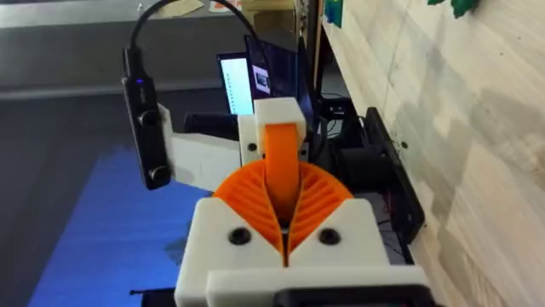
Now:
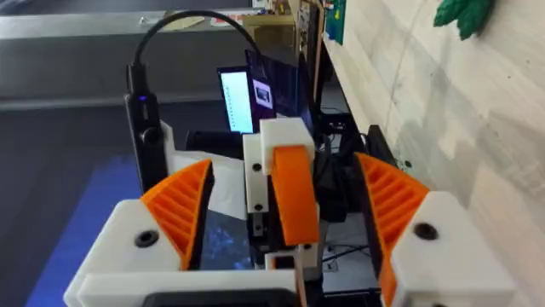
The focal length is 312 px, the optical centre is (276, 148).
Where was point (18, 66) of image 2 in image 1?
[17, 56]
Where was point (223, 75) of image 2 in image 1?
[223, 62]
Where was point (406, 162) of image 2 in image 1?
[402, 143]
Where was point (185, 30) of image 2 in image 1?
[184, 16]
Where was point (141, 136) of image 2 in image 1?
[139, 118]
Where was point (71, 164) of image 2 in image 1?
[74, 153]
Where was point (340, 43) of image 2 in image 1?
[338, 26]
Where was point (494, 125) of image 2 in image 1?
[486, 103]
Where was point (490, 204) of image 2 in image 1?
[482, 180]
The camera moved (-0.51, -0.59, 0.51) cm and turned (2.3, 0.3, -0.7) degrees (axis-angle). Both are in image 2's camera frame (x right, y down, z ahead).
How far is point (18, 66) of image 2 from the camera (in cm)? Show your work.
Same point in image 1: (17, 56)
Lens distortion: small
With the camera's turn undone = (17, 56) rotated by (-2.3, -0.3, 0.7) degrees = (18, 66)
Disparity in x = 18 - 18 = 0 px, too small to triangulate
Depth: about 292.4 cm
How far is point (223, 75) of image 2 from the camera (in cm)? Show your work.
Same point in image 1: (223, 62)
Lens distortion: small
With the camera's turn undone = (223, 62) rotated by (-2.3, -0.3, 0.7) degrees = (223, 75)
Disparity in x = 223 - 223 = 0 px, too small to triangulate
Depth: about 200.7 cm
